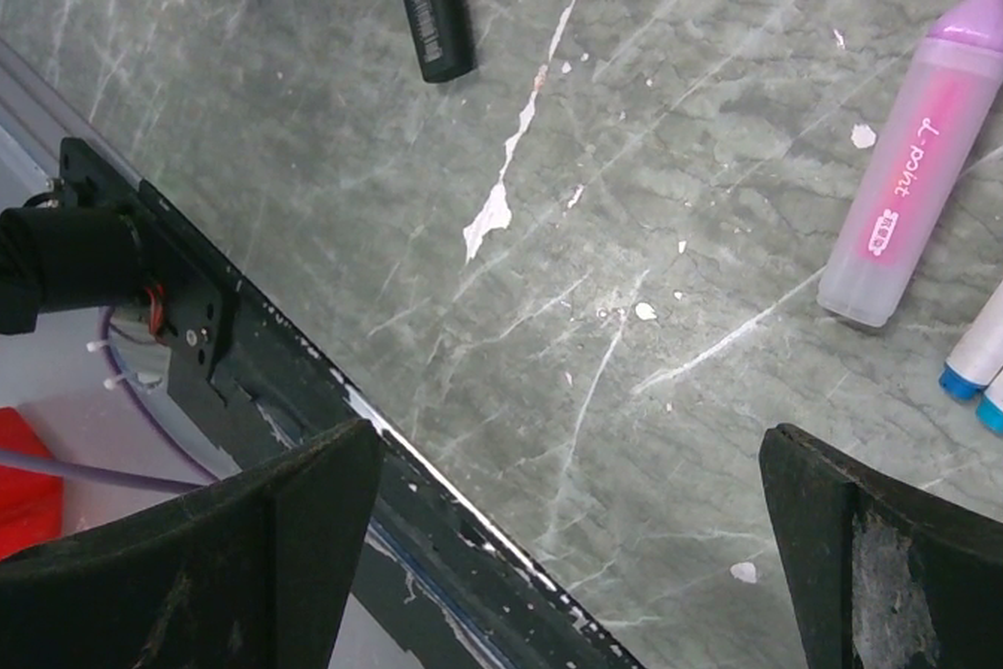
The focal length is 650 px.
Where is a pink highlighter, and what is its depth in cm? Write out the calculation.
Position in the image: (958, 67)
Endpoints: (880, 138), (957, 174)
Span in the image = √((957 − 880)² + (174 − 138)²) = 85 px
True span ≈ 2.3 cm
Depth = focal length × true span / span in the image = 650 × 2.3 / 85 = 17.6 cm
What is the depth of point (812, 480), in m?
0.114
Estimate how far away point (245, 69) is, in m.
0.341
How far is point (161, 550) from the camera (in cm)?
7.6
